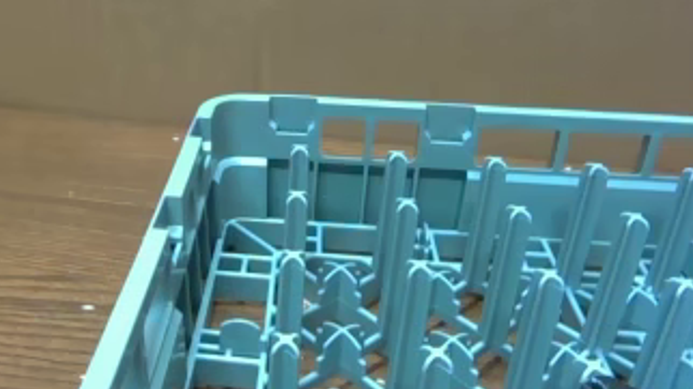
Is the distance from the camera to the spot at [661, 321] smaller than the distance from the camera to the spot at [455, 218]? True or false? True.
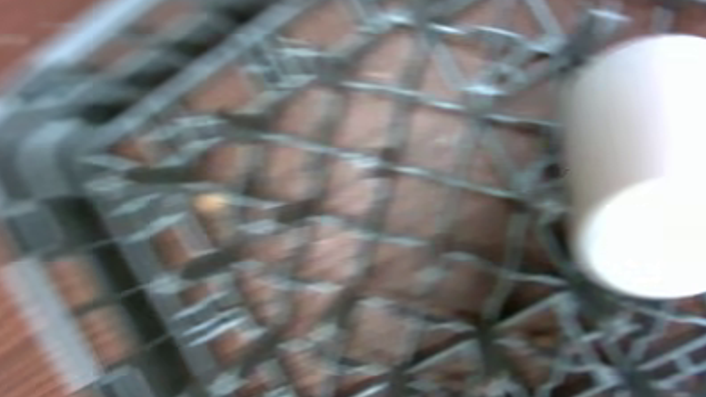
Is the distance from the camera to the spot at [22, 180] smaller than the distance from the camera to the spot at [350, 348]? True or false? True.
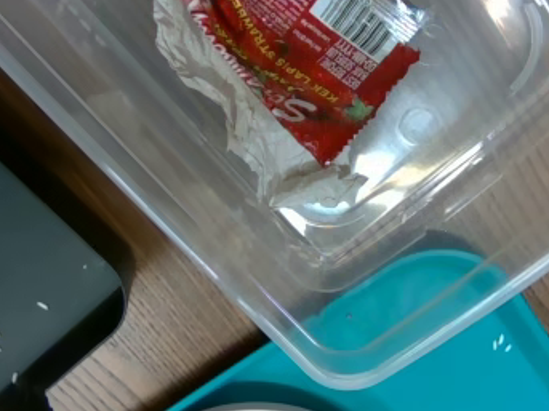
Is the distance from the camera to the spot at [394, 151] smaller than the distance from the camera to the spot at [23, 405]? True or false? False.
